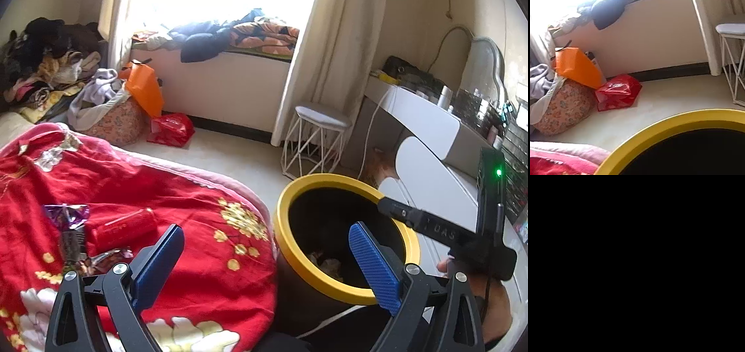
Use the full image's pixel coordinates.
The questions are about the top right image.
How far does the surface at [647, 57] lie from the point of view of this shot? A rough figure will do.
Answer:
1.6 m
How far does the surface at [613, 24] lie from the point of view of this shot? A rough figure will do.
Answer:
1.5 m
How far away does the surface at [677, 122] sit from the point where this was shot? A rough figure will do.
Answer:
0.3 m
